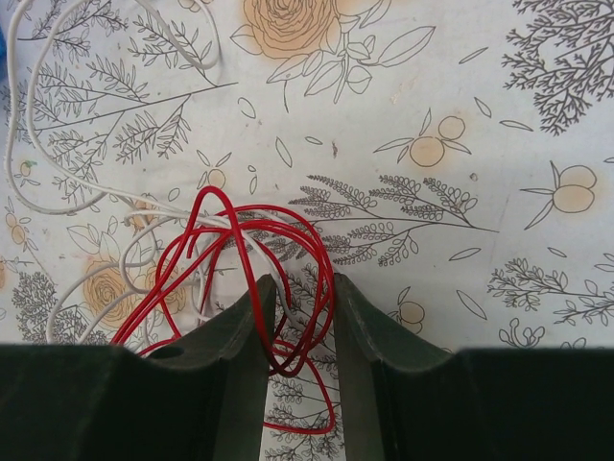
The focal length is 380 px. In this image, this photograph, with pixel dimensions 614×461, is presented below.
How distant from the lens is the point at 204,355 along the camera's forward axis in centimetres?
7.2

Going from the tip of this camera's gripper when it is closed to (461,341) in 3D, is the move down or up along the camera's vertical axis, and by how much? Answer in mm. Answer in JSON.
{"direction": "down", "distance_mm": 20}

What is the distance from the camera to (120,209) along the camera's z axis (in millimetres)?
192

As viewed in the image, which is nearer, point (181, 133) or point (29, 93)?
point (181, 133)

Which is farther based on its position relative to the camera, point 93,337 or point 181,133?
point 93,337

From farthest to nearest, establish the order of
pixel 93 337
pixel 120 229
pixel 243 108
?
pixel 93 337 > pixel 120 229 > pixel 243 108

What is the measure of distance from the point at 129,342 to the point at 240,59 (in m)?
0.157

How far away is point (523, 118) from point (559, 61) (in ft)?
0.060

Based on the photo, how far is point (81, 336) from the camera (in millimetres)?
221

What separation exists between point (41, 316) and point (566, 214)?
0.916 feet

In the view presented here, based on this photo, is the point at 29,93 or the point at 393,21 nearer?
the point at 393,21

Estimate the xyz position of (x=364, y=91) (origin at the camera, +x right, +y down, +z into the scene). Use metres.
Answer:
(0.021, -0.052, 0.137)

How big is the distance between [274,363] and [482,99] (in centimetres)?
11.4

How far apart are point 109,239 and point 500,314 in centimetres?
18.7

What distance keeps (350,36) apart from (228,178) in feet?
0.244

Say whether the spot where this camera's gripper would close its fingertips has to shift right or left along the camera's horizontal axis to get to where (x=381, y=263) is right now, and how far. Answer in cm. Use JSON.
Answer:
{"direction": "right", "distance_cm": 3.0}

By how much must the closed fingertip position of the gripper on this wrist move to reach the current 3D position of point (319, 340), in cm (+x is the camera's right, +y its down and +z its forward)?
(0.7, 2.5, 1.0)

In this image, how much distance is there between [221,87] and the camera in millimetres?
158

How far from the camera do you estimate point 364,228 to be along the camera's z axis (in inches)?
5.71

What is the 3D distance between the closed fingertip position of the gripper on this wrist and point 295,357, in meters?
0.039

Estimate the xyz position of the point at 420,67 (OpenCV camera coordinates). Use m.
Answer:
(0.039, -0.057, 0.128)

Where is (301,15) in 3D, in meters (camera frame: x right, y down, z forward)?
(-0.002, -0.082, 0.140)

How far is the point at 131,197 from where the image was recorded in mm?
186

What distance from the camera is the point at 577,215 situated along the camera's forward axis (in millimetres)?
118

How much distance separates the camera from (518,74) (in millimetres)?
118

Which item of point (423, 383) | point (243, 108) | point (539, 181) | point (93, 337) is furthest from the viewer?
point (93, 337)

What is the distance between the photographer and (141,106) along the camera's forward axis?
0.176 meters
